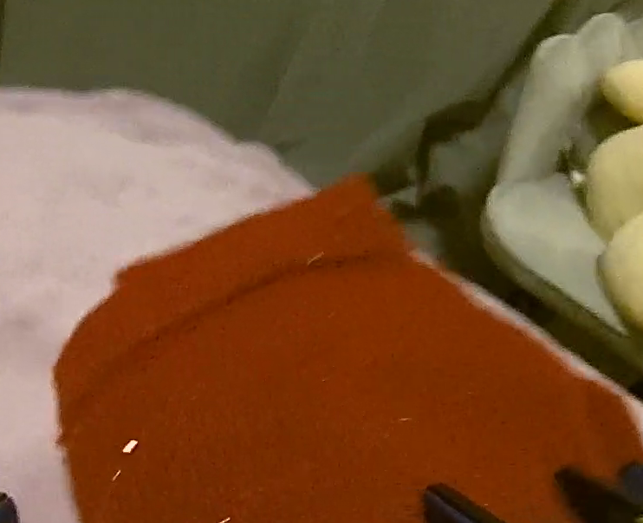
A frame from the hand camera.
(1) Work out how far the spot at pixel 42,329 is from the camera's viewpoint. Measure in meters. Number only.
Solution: 0.220
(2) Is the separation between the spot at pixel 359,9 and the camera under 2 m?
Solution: yes
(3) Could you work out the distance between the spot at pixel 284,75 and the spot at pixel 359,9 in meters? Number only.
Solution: 0.170
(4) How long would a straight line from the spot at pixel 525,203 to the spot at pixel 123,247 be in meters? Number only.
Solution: 0.548
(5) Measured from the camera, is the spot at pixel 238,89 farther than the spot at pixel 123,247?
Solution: yes
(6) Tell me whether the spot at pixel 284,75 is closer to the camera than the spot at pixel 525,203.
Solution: no
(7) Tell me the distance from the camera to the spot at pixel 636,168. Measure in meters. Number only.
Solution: 0.679
